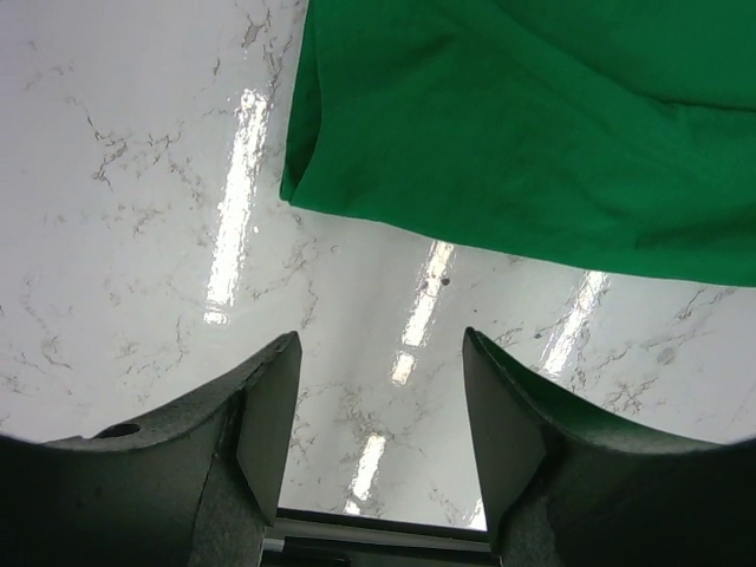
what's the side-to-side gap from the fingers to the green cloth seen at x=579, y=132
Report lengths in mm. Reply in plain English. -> Lining my fingers up with the green cloth takes a sideways move of 102 mm right.
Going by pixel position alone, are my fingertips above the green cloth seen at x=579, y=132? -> No.
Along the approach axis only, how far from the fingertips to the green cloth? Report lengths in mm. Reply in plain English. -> Moving straight along its axis, the tool tip reaches the level of the green cloth after 129 mm.
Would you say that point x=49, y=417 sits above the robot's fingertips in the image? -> No.
